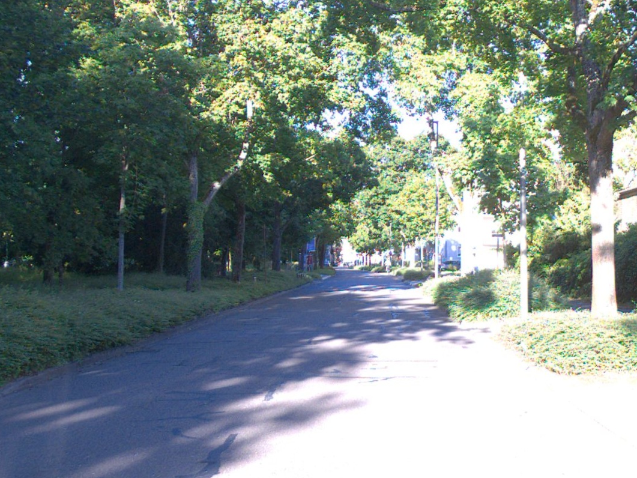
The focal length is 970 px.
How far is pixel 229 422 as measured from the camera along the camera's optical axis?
980cm

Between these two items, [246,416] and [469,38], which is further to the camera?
[469,38]

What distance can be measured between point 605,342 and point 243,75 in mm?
21892

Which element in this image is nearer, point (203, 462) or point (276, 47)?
point (203, 462)

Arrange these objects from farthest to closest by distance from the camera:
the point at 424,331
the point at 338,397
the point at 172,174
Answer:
the point at 172,174, the point at 424,331, the point at 338,397

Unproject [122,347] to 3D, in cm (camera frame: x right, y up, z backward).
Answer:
(-363, -194, -1842)

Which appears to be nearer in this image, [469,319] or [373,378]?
[373,378]

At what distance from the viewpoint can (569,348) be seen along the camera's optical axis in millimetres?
13462

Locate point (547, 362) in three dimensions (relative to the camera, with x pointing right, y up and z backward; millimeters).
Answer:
(3292, -1690, -13687)

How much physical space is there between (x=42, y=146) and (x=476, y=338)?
13909 mm

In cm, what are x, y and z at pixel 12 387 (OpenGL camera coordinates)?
(-395, -185, -1299)

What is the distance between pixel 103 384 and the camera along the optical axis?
13420mm

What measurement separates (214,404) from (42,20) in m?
8.57

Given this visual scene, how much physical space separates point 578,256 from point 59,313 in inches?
902

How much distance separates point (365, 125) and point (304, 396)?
3618 centimetres

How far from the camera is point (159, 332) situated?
2169 cm

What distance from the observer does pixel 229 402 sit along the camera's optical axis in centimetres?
1128

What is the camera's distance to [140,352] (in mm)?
18206

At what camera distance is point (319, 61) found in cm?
3302

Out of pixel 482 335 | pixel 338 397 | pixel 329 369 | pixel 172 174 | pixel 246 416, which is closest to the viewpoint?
pixel 246 416

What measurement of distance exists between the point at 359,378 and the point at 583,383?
10.1ft

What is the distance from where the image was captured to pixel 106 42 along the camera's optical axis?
23141mm

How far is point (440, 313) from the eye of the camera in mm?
28498
